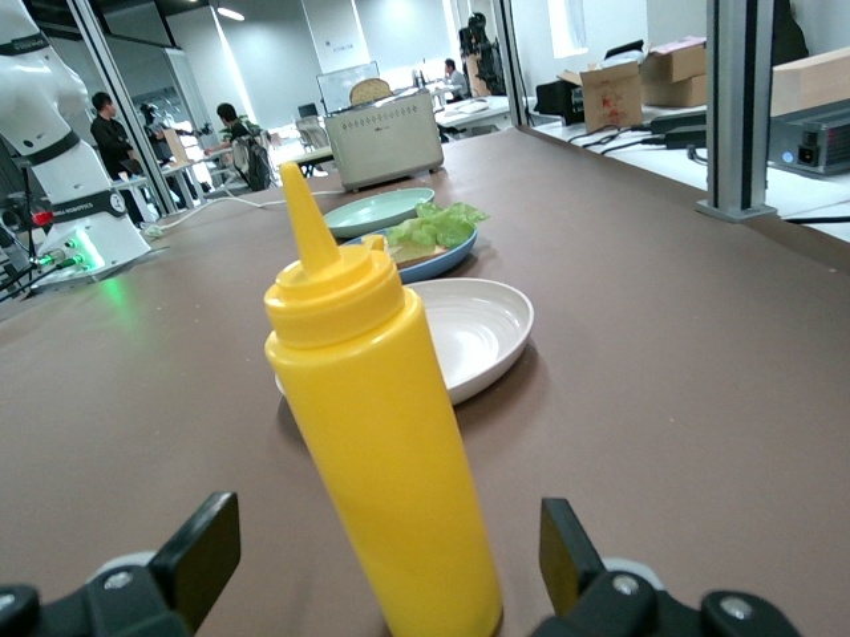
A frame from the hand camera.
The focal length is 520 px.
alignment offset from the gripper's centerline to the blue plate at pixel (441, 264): right 28 mm / up 74 mm
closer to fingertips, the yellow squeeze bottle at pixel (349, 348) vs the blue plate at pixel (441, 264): the yellow squeeze bottle
